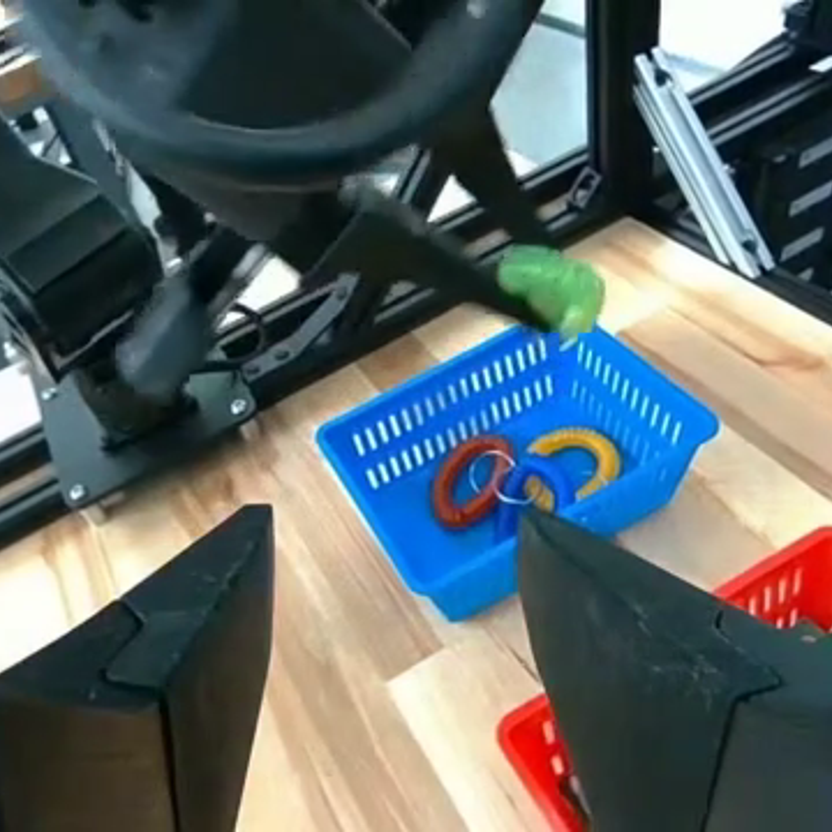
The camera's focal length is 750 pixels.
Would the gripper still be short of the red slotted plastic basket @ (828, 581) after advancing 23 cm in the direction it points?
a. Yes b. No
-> b.
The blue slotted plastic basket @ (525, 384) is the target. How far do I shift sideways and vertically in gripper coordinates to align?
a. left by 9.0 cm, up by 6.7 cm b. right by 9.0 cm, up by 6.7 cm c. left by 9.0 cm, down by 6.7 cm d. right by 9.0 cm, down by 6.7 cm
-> d.
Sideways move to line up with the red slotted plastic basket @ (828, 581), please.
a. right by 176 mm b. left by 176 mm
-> a.
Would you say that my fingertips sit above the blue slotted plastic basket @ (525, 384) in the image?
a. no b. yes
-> a.
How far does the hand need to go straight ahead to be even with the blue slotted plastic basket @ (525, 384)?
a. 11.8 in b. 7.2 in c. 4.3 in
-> a.
